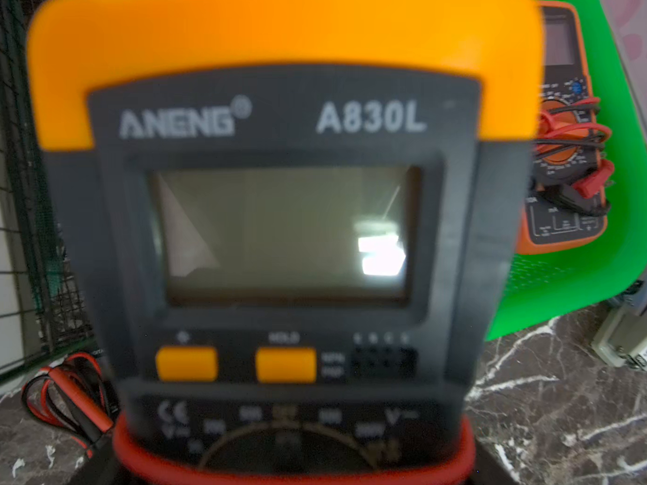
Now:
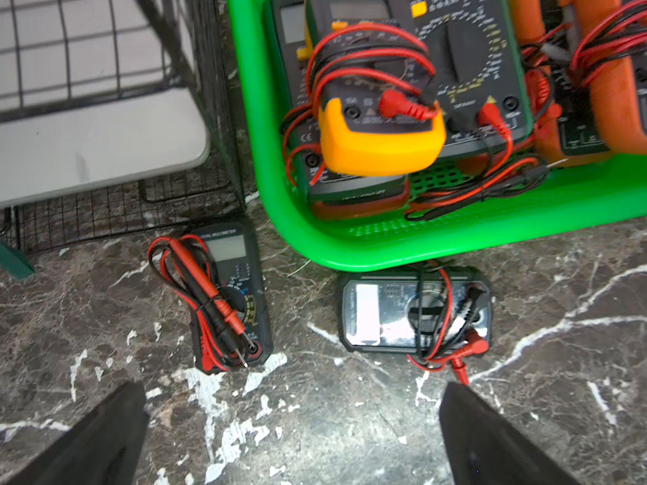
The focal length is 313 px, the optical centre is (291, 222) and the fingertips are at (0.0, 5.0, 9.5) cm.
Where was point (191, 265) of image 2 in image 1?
[76, 397]
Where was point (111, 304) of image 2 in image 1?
out of view
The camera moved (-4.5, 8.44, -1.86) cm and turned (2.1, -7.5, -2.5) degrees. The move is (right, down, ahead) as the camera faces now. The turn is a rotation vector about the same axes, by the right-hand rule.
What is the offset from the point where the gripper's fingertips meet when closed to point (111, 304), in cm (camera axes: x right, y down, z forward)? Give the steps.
In image 1: out of view, so can't triangulate
Depth ≈ 29.0 cm
Right of the camera ≈ -16.7 cm
Down from the camera ≈ 7.1 cm
Offset = (right, down, depth) − fingertips = (-16.7, 7.1, 29.0) − (0.0, 5.0, 9.5) = (-16.7, 2.1, 19.5) cm
Between the fingers? no
